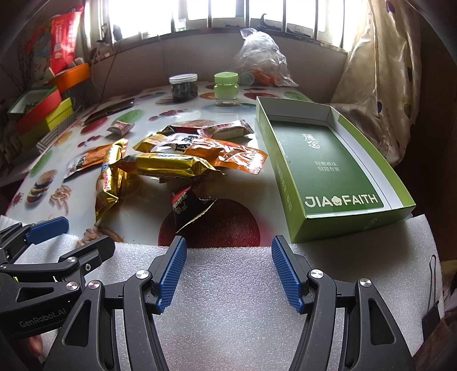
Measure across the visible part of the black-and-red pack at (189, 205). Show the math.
Physical size ≈ 2.4 cm
Opposite edges: (181, 192), (198, 218)
Size in pixels = √((198 - 181)² + (218 - 192)²) = 31 px
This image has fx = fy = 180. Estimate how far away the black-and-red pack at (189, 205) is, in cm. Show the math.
Depth = focal length × physical size / size in pixels = 180 × 2.4 / 31 = 13.9 cm
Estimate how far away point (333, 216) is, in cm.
10.2
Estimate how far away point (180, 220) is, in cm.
12.6
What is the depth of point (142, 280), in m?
0.067
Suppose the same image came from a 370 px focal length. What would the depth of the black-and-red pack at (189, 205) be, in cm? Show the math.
Depth = focal length × physical size / size in pixels = 370 × 2.4 / 31 = 28.6 cm
